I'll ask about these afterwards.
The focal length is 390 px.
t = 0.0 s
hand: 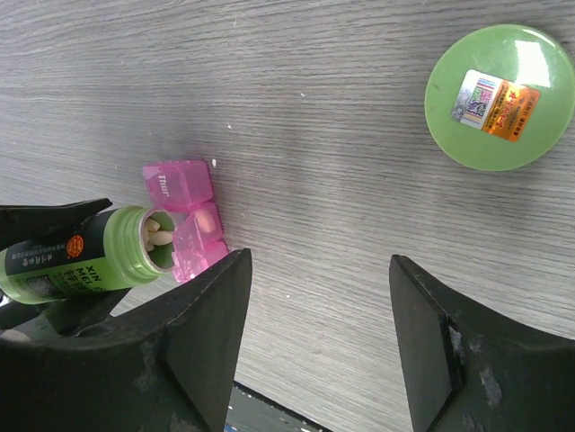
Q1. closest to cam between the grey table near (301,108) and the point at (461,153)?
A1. the point at (461,153)

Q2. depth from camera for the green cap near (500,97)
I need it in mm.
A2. approximately 125 mm

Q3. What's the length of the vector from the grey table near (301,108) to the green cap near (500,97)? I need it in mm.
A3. approximately 98 mm

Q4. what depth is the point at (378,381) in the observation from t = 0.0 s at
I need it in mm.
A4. approximately 232 mm

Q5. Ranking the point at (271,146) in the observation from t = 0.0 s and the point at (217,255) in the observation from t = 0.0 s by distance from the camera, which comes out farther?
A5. the point at (217,255) in the observation from t = 0.0 s

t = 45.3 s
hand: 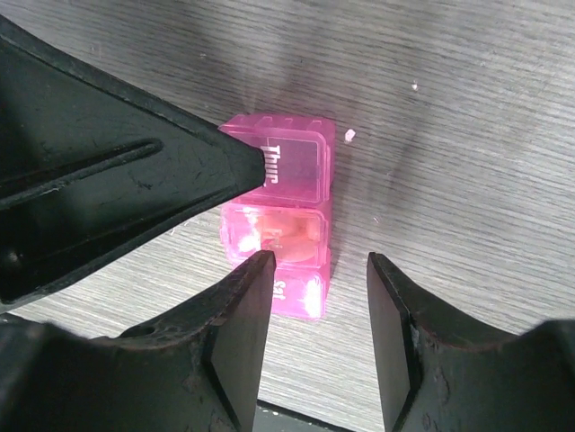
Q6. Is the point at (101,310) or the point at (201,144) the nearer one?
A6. the point at (201,144)

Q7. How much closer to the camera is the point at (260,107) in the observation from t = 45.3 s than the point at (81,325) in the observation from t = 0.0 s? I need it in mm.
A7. 74 mm

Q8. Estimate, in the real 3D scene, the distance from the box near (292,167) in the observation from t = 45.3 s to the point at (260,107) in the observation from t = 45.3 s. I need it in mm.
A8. approximately 32 mm

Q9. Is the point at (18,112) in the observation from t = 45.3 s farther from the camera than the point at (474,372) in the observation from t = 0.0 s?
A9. yes

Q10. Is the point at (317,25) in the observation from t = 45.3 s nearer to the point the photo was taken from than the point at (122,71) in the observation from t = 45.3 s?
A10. yes

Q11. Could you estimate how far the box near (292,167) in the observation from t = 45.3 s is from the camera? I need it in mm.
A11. approximately 133 mm

